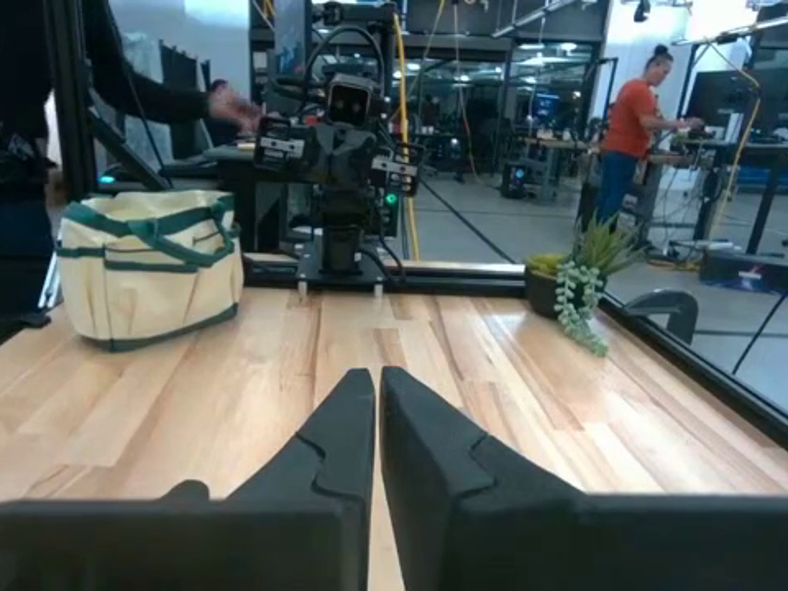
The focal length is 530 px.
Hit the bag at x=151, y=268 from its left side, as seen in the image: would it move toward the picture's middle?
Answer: yes
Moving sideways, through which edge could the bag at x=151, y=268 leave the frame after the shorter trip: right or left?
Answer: left
